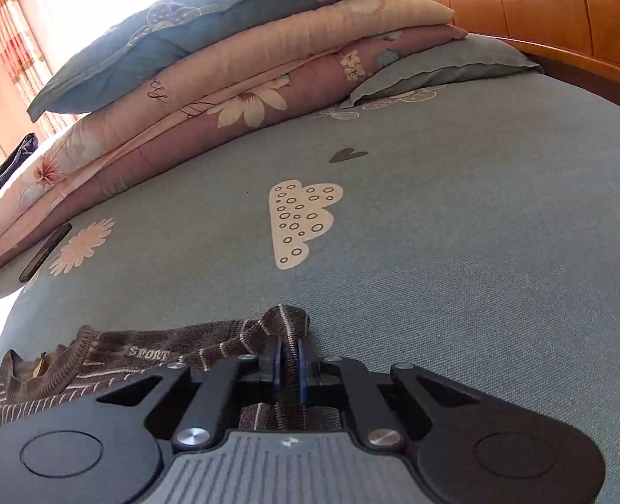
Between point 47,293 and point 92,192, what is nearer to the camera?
point 47,293

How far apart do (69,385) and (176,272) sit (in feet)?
0.46

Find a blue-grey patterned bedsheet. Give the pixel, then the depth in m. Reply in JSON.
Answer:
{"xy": [453, 231], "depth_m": 0.209}

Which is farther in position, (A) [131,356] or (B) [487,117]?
(B) [487,117]

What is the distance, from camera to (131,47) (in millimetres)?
417

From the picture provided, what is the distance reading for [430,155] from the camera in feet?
0.98

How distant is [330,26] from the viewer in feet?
1.56

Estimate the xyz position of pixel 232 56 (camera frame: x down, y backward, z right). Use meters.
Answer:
(-0.350, -0.488, -0.130)

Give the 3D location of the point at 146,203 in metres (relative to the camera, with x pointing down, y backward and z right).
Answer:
(-0.081, -0.471, -0.260)

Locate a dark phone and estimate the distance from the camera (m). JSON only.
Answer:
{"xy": [45, 252], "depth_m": 0.495}

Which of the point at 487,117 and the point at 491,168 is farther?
the point at 487,117

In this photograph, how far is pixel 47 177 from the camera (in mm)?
533

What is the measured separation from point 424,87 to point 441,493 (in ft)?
1.95

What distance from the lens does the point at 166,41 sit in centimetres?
44.8

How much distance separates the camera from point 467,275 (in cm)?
17.8

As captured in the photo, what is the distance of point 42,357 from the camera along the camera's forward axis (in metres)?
0.22

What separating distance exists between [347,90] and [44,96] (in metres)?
0.56

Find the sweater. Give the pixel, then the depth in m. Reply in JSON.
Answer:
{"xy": [284, 317], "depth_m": 0.157}

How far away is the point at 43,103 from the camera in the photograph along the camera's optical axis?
1.255ft

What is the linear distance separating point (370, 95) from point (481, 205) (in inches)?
14.92
